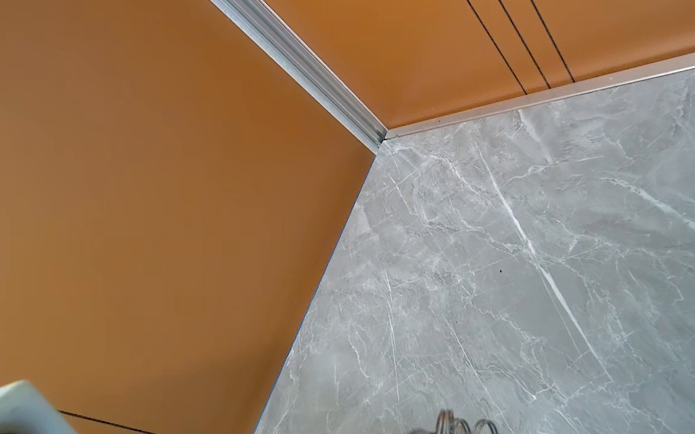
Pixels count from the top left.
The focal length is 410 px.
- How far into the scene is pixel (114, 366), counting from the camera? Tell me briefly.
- Pixel (114, 366) sits 61.9 centimeters from the camera.
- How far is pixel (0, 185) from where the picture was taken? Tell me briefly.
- The z-distance from the camera to pixel (0, 185) is 55.9 centimeters.
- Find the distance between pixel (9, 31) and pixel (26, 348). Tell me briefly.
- Pixel (9, 31) and pixel (26, 348) sit about 37.5 centimeters from each other.
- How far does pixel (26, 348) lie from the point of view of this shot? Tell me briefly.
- The depth at pixel (26, 348) is 56.8 centimeters.
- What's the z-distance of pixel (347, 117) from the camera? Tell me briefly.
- The depth at pixel (347, 117) is 83.4 centimeters.
